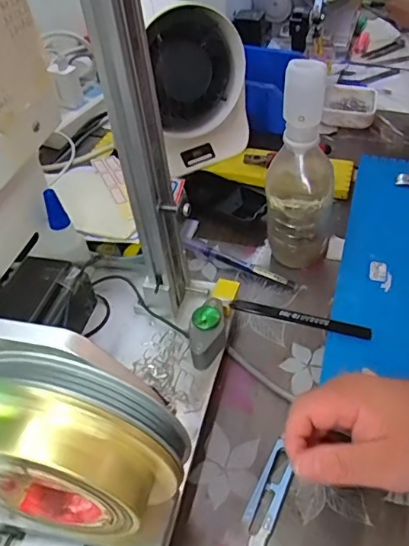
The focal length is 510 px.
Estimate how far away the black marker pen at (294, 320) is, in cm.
45.8
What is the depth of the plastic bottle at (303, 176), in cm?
48.4
